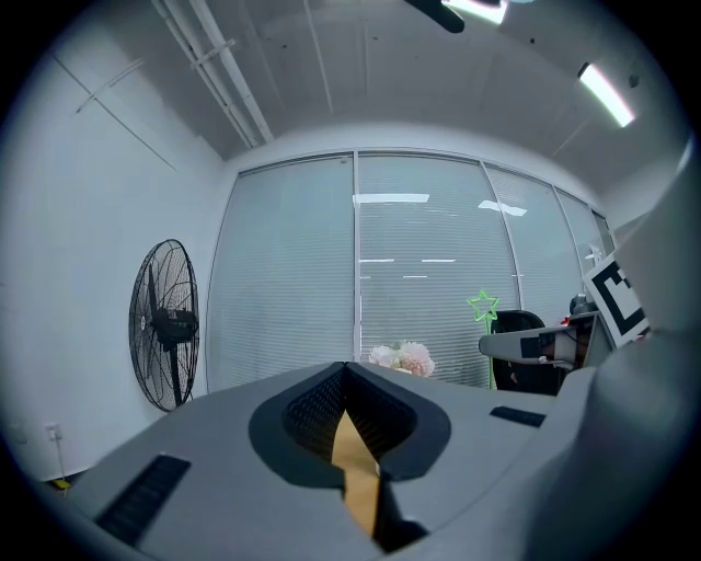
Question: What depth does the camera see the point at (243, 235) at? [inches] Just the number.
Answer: 43.8

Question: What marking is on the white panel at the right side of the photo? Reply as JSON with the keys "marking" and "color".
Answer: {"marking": "blocky square marker pattern", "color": "black"}

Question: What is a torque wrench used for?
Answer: A torque wrench is used to tighten a bolt or nut to a set amount of torque.

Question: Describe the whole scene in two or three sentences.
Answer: A wide-angle view from a gripper shows an indoor room with a white wall on the left and large glass panels with blinds across the middle. A black fan stands by the wall, and pale flowers, a green star-shaped outline and a black chair can be seen beyond the gripper. Bright lights hang from the ceiling.

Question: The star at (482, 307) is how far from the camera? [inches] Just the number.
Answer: 33.8

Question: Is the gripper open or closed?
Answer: The gripper looks closed, with its finger tips meeting at the front.

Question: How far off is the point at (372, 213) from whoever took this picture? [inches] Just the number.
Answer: 41.0

